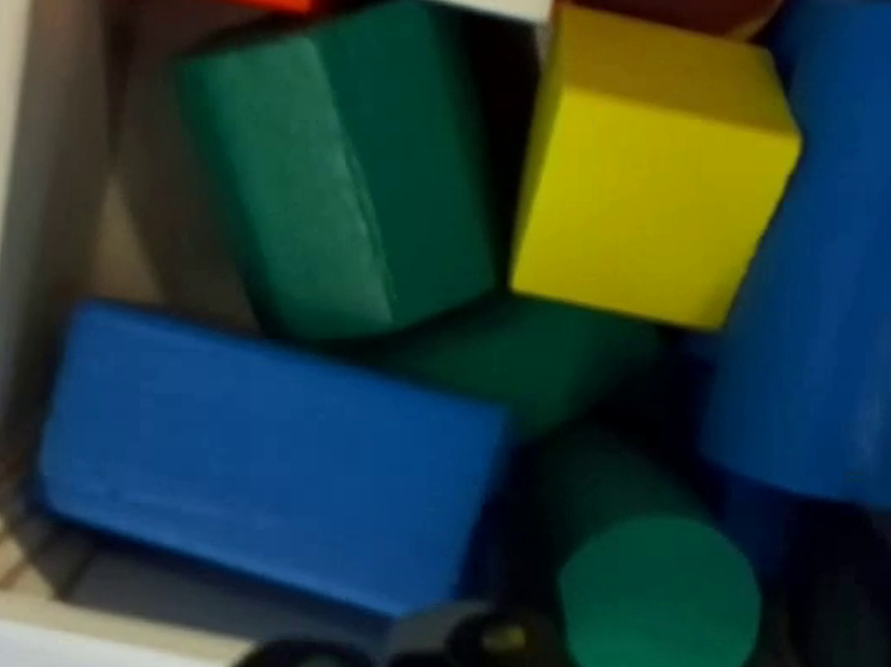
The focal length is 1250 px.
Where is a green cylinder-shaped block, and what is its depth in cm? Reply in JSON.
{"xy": [660, 613], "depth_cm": 16.2}
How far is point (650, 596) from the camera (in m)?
0.161
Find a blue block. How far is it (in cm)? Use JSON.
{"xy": [271, 459], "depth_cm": 15.9}
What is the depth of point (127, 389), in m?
0.158
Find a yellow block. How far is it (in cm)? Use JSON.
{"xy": [650, 168], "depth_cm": 15.1}
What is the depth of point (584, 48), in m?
0.155
